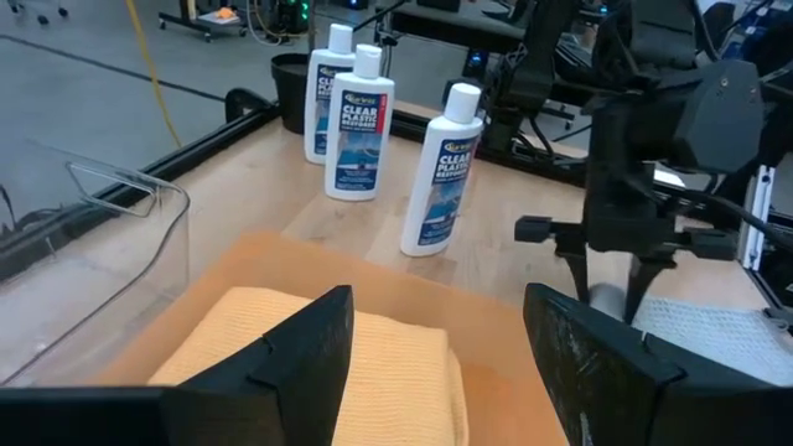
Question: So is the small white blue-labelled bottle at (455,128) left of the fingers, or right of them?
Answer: right

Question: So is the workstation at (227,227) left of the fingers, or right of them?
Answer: left

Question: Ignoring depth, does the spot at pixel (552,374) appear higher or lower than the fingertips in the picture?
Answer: Lower.

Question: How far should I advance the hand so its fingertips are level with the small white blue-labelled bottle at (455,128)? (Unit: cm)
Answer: 26.8

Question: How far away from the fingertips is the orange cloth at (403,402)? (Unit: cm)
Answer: 16.4

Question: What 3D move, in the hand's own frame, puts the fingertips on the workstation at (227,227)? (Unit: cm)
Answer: 19.4 to the left / 9.0 down / 30.3 forward

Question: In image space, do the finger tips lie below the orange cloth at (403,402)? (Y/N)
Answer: N.

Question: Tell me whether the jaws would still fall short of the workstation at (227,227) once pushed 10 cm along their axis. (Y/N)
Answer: Y.

